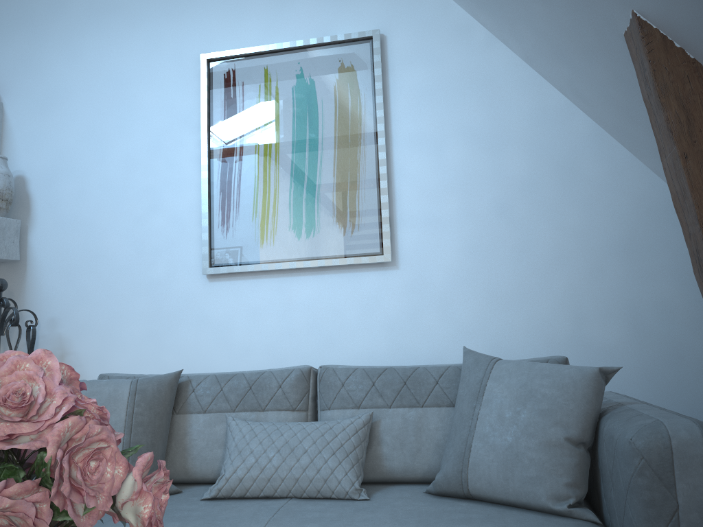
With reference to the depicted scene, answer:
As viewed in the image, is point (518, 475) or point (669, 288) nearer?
point (518, 475)

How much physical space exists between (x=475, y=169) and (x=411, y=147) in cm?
33

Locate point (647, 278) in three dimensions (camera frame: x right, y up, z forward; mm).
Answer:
(1317, -69, 2706)

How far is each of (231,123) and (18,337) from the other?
1465 millimetres

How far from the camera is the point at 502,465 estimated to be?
1.79m

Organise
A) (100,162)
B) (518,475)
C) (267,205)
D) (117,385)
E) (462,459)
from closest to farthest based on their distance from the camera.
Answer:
(518,475) < (462,459) < (117,385) < (267,205) < (100,162)

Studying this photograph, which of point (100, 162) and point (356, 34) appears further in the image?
point (100, 162)

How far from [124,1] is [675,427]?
3.40 m

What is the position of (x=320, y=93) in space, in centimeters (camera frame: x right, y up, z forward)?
(-15, 86, 309)

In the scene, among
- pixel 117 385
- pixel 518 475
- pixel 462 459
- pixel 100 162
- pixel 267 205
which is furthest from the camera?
pixel 100 162

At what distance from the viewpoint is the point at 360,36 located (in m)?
3.08

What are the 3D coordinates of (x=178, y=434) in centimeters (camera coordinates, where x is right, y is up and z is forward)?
(-66, -65, 231)

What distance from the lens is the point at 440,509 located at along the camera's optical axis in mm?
1790

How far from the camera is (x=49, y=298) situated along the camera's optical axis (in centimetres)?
328

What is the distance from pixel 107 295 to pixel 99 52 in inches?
54.1

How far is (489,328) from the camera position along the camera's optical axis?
9.22 ft

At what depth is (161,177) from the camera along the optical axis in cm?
324

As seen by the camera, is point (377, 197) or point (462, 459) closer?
point (462, 459)

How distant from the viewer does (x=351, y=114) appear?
3.04 metres

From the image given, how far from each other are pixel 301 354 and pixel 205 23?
6.11 feet

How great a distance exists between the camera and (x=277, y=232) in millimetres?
3035

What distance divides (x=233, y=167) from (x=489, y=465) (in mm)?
1992

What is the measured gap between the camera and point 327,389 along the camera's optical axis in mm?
2296
